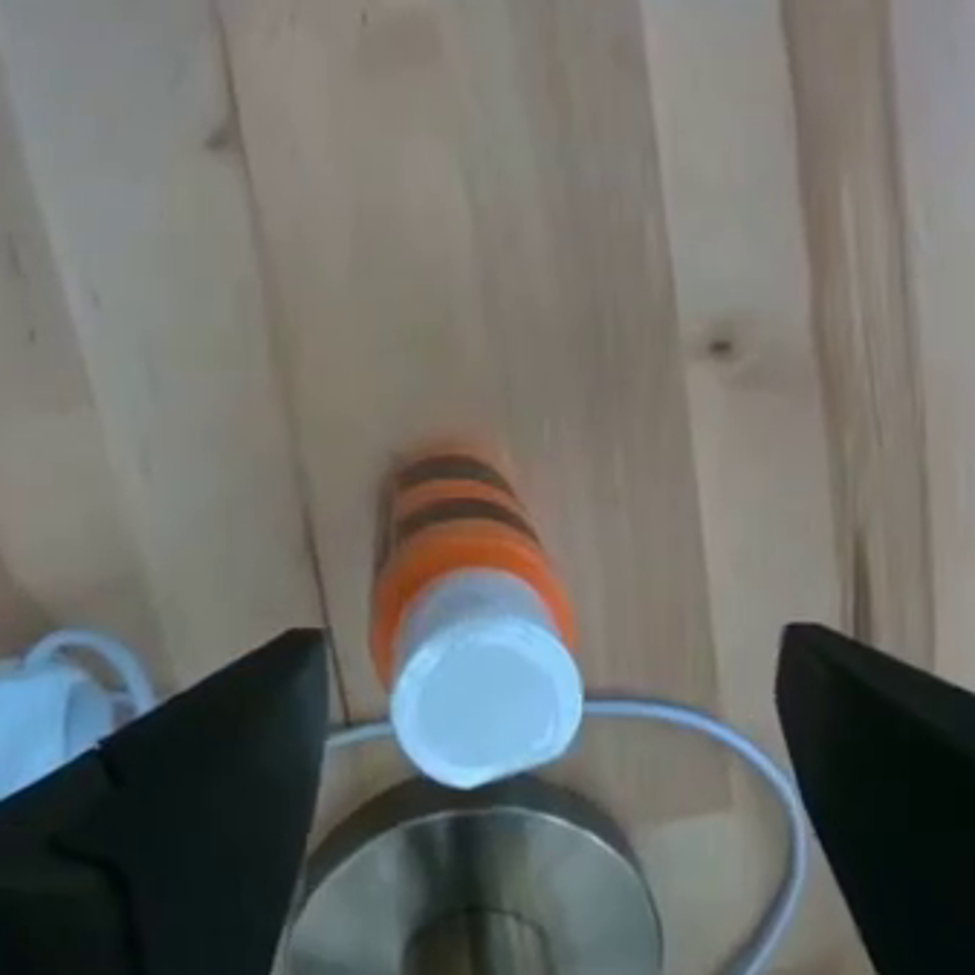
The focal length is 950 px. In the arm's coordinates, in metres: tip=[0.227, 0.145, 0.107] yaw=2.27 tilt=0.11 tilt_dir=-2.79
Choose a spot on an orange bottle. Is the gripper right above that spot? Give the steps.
Orange bottle: at (470, 606)
Where the gripper would land: (544, 563)
Error right in the image: about -0.011 m
Error up in the image: about -0.001 m
Image right, in the arm's axes = (cos(yaw), sin(yaw)) = (cos(2.27), sin(2.27)) = (-0.644, 0.765)
Image up, in the arm's axes = (-sin(yaw), cos(yaw)) = (-0.765, -0.644)
Move = error right * image right + error up * image up = -0.011 * (-0.644, 0.765) + (-0.001) * (-0.765, -0.644) = (0.008, -0.008) m
New position = tip + move = (0.227, 0.145) + (0.008, -0.008) = (0.235, 0.137) m
Distance to move = sqrt(0.008^2 + (-0.008)^2) = 0.011 m
Lined up (within 0.02 m)? 0.011 < 0.02, so yes
